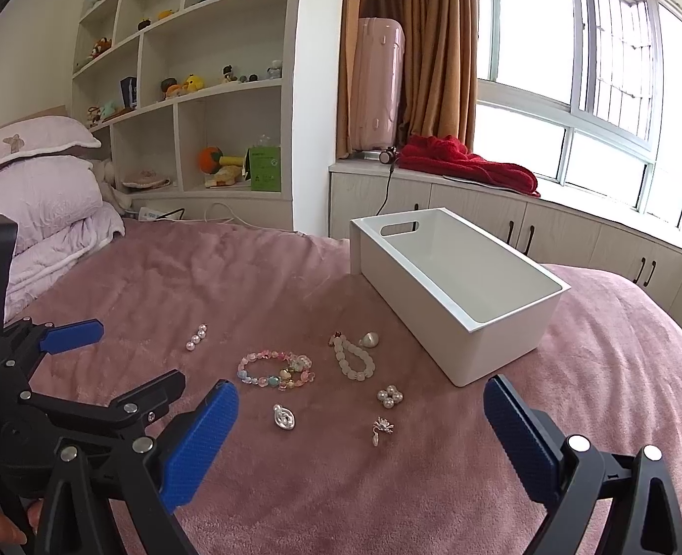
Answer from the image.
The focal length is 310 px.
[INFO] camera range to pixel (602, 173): 120.7 cm
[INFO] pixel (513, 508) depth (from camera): 17.4 cm
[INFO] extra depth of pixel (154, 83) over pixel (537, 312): 43.2 cm
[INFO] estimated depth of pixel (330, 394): 31.5 cm
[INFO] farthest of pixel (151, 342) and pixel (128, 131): pixel (128, 131)
